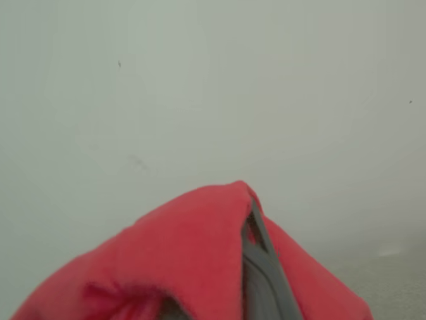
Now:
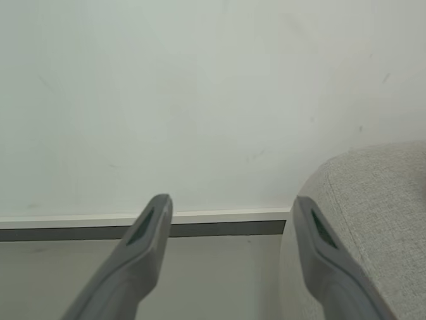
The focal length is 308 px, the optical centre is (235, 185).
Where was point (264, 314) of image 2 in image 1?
out of view
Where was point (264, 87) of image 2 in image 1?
[128, 213]
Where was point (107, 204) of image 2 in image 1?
out of view
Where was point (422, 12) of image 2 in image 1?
[261, 150]
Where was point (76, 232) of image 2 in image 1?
out of view
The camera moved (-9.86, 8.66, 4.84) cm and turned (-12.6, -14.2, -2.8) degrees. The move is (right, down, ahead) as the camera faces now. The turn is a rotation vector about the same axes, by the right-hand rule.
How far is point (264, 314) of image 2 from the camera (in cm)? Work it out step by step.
Same point in image 1: out of view, so can't triangulate
Depth ~ 54.7 cm
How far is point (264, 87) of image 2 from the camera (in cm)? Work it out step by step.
Same point in image 1: (128, 213)
Lens distortion: small
Corrected for the turn = (128, 213) rotated by (12.6, 14.2, 2.8) degrees = (209, 142)
Shift in x = 209 - 264 = -55 px
Pixels from centre = 209 - 235 = -26 px
Depth = (focal length * move right - pixels from centre * move ahead) / shift = (308 * (-9.86) - (-26) * 4.84) / (-55) = (-3036.88 - (-125.84)) / (-55) = -2911.04 / (-55) = 52.9 cm
